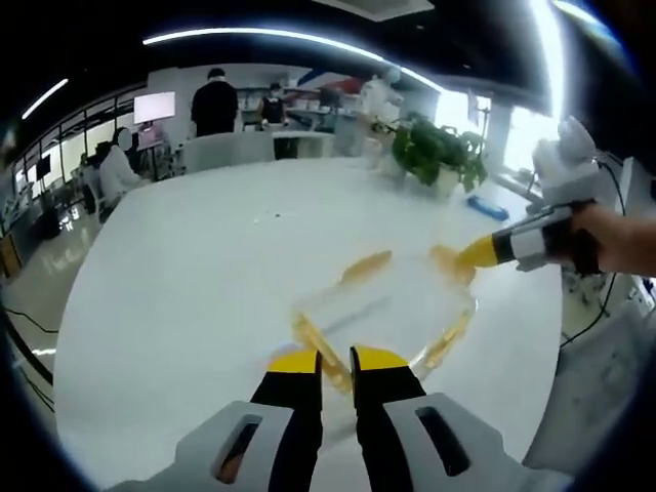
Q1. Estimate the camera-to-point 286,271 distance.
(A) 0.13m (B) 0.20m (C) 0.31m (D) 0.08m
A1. (C) 0.31m

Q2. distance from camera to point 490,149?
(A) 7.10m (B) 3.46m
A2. (B) 3.46m

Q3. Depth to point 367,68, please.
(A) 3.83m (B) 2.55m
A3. (A) 3.83m

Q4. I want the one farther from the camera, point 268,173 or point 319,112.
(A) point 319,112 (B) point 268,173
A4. (A) point 319,112

